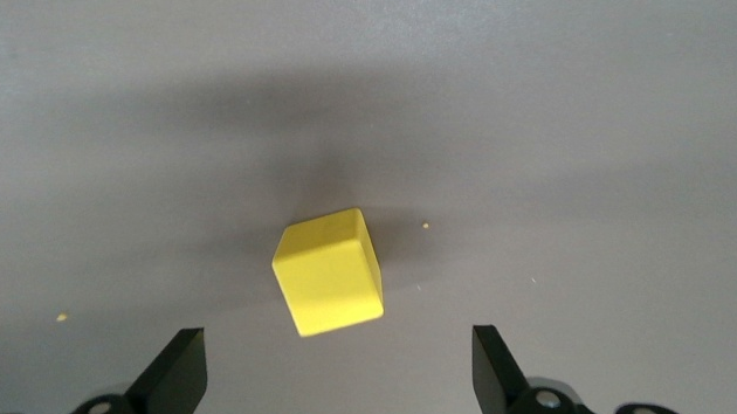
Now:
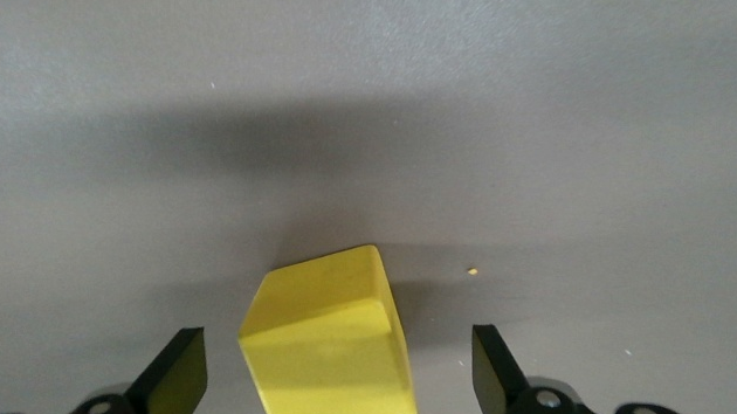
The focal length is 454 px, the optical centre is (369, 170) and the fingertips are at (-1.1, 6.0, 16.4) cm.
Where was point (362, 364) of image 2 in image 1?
[349, 278]
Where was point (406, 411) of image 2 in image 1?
[377, 308]
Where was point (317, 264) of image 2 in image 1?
[320, 222]
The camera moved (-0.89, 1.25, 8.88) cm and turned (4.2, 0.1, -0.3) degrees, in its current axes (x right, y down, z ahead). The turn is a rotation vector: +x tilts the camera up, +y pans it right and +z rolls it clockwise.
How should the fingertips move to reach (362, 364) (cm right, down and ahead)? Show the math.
Match in image 1: (349, 278)
Lens distortion: small
With the camera's turn undone = (349, 278) rotated by (-4.2, -0.1, 0.3) degrees = (347, 314)
Disparity in y = 314 - 364 = -50 px
Pixels from centre = 314 - 170 = 144 px
Depth = (focal length * move down - pixels from centre * move ahead) / disparity = (454 * 1.25 - 144 * 8.88) / (-50) = (567.5 - 1278.72) / (-50) = -711.22 / (-50) = 14.2 cm
Right of the camera = (x - centre x) * depth / focal length = (362 - 369) * 14.2 / 454 = -0.2 cm
Down from the camera = (y - centre y) * depth / focal length = (364 - 170) * 14.2 / 454 = 6.1 cm
Offset = (right, down, depth) - fingertips = (-0.2, 6.1, 14.2) - (-1.1, 6.0, 16.4) = (0.9, 0.1, -2.2) cm
Would the fingertips close on that exact spot? yes
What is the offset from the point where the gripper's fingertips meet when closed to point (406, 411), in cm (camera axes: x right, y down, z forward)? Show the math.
Match in image 1: (377, 308)
Lens distortion: small
With the camera's turn undone = (377, 308) rotated by (-4.2, -0.1, 0.3) degrees = (376, 345)
Disparity in y = 345 - 411 = -66 px
Pixels from centre = 345 - 170 = 175 px
Depth = (focal length * move down - pixels from centre * move ahead) / disparity = (454 * 1.25 - 175 * 8.88) / (-66) = (567.5 - 1554) / (-66) = -986.5 / (-66) = 14.9 cm
Right of the camera = (x - centre x) * depth / focal length = (406 - 369) * 14.9 / 454 = 1.2 cm
Down from the camera = (y - centre y) * depth / focal length = (411 - 170) * 14.9 / 454 = 7.9 cm
Offset = (right, down, depth) - fingertips = (1.2, 7.9, 14.9) - (-1.1, 6.0, 16.4) = (2.3, 1.9, -1.5) cm
Would the fingertips close on that exact spot? no
